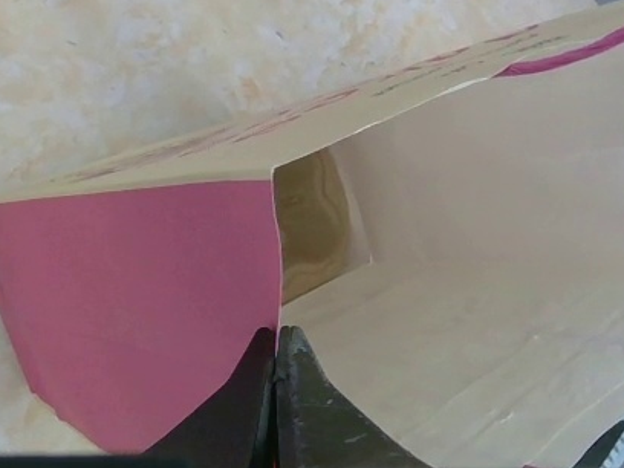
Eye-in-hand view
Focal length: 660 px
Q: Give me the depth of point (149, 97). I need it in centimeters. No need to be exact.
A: I'd estimate 44 cm.
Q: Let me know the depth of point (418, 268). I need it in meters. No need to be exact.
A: It's 0.39 m away.
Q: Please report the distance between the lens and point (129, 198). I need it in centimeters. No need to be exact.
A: Somewhere near 17 cm.
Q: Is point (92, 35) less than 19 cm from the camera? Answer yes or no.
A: No.
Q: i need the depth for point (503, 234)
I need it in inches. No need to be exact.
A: About 13 in.
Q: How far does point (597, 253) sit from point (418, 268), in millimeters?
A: Somewhere around 108 mm.
